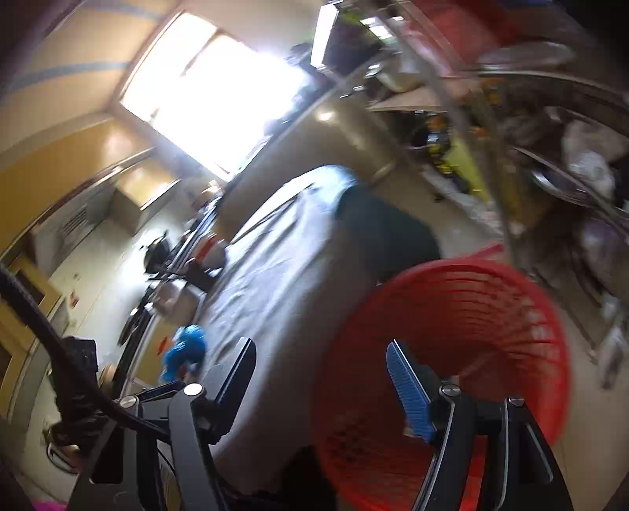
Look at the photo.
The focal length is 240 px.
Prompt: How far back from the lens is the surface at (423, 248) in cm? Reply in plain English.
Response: About 41.3cm.

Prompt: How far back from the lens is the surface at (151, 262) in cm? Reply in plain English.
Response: About 128.9cm.

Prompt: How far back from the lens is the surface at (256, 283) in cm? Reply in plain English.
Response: About 41.7cm.

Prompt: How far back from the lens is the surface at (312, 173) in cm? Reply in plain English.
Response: About 60.1cm.

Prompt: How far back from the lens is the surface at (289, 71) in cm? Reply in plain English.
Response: About 149.0cm.

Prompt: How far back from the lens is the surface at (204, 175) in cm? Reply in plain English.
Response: About 201.1cm.

